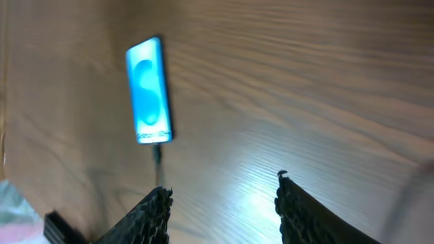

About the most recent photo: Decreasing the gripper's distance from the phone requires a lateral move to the left.
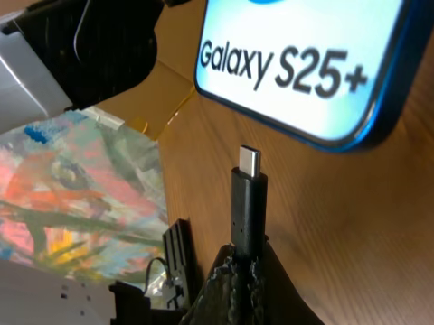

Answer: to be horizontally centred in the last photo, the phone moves left.
